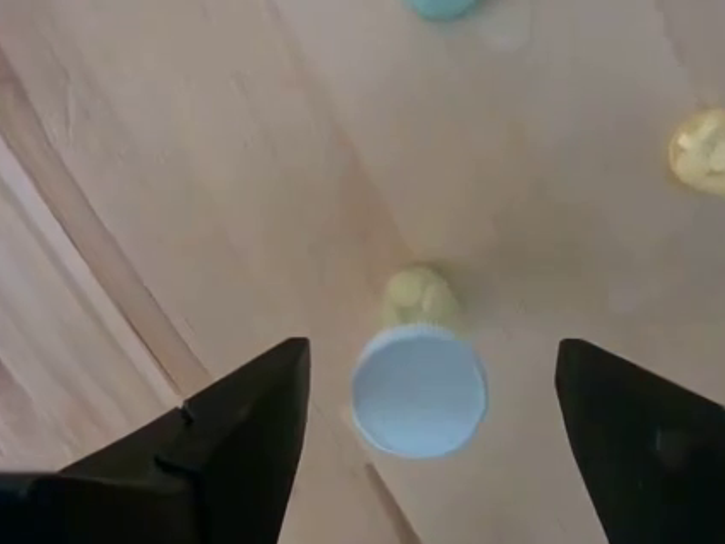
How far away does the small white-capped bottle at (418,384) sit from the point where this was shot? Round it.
11 centimetres

